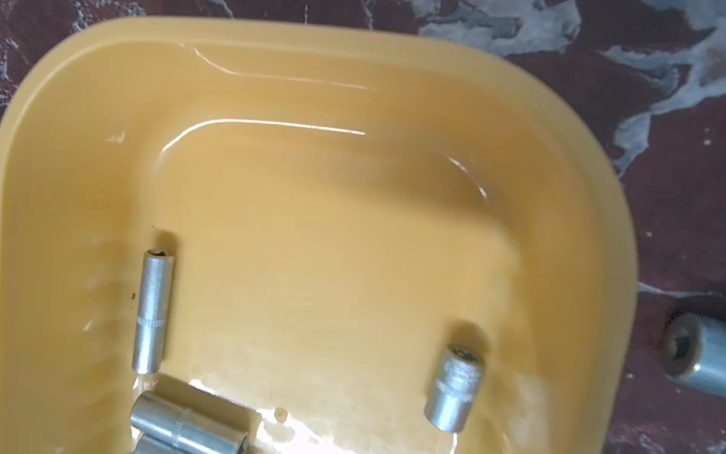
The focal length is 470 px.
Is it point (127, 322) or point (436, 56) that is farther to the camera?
point (127, 322)

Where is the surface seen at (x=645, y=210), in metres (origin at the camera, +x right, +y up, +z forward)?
(0.086, 0.005, 0.168)

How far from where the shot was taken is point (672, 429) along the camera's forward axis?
0.574 feet

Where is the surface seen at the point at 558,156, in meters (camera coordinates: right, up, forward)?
(0.038, 0.013, 0.106)

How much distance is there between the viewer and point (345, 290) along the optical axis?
0.582 feet

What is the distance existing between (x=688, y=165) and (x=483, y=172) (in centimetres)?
5.9

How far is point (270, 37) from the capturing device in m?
0.11

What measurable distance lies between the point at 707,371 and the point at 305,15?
0.527ft

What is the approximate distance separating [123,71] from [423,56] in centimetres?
8.4

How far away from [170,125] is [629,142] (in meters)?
0.15

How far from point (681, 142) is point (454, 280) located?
77mm

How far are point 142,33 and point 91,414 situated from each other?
0.464 feet

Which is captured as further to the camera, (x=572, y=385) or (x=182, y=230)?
(x=182, y=230)

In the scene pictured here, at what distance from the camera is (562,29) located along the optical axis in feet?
0.54

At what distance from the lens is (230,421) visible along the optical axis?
189mm

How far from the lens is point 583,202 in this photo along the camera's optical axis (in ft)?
0.35

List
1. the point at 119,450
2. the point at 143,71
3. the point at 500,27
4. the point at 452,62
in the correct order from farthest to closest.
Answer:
the point at 119,450, the point at 500,27, the point at 143,71, the point at 452,62

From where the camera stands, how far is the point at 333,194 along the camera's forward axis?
0.17m

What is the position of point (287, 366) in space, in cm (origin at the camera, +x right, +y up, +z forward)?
(-3.1, -5.1, 18.4)

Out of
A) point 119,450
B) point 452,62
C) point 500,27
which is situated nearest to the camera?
point 452,62

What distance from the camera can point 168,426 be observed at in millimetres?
178

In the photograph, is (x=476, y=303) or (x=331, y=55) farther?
(x=476, y=303)

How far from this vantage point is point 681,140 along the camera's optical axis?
0.542ft
